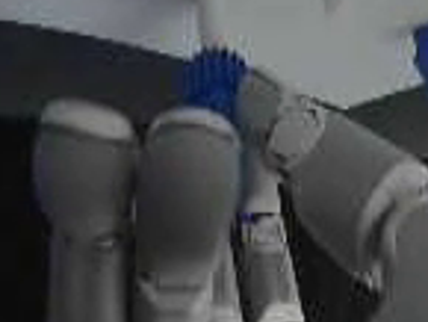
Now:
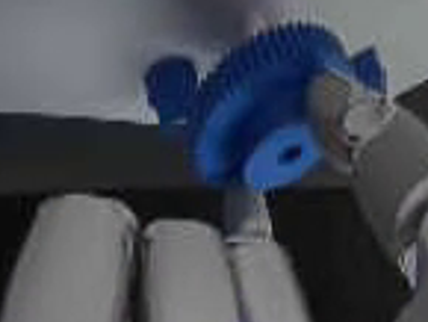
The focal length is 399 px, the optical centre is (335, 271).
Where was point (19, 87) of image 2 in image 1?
out of view
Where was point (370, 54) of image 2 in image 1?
out of view
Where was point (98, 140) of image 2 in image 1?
[107, 63]
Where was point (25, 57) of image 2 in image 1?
out of view
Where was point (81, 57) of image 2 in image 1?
out of view
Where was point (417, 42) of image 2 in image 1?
out of view
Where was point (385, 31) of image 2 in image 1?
out of view
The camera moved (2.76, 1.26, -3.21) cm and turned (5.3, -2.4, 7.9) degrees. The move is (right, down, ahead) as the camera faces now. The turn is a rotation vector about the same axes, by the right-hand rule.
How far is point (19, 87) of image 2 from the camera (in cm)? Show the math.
In image 1: out of view, so can't triangulate
Depth by eye ≈ 11.3 cm
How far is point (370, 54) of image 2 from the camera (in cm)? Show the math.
In image 1: out of view, so can't triangulate
Depth by eye ≈ 18.6 cm
